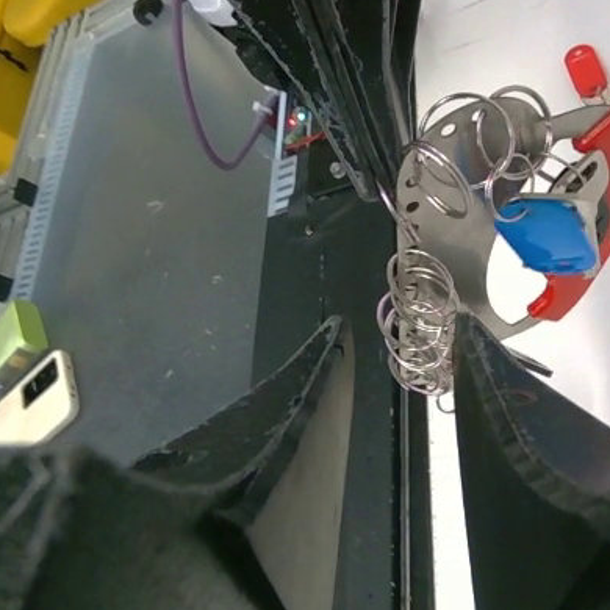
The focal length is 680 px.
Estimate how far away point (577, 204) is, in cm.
19.4
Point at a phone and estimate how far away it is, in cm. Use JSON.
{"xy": [32, 415], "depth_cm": 64.1}
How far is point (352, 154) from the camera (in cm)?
17.2
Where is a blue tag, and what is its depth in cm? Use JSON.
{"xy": [551, 240], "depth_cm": 19.4}
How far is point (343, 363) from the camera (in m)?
0.122
